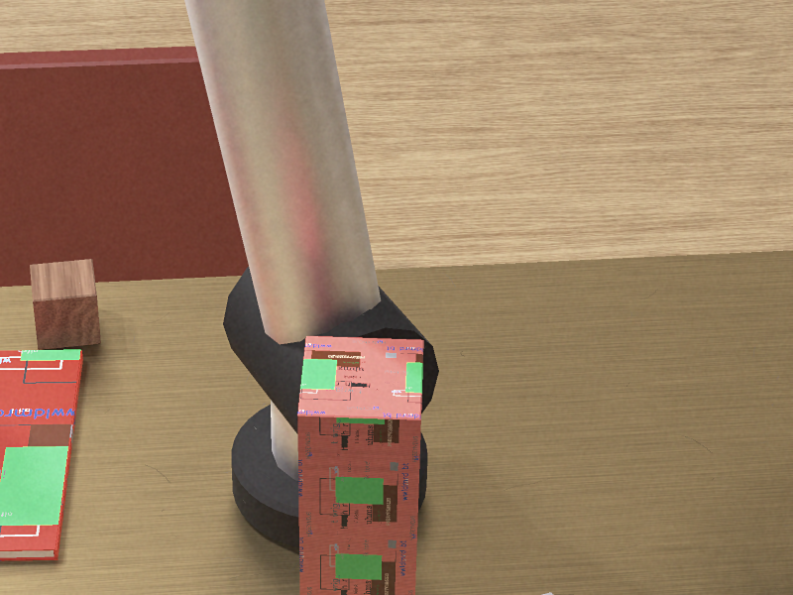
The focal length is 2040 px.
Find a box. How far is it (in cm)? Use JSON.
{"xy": [359, 465], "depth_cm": 115.7}
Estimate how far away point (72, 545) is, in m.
1.34
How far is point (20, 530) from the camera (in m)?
1.33
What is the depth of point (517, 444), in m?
1.43
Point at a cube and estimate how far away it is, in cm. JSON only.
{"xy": [64, 303], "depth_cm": 148.1}
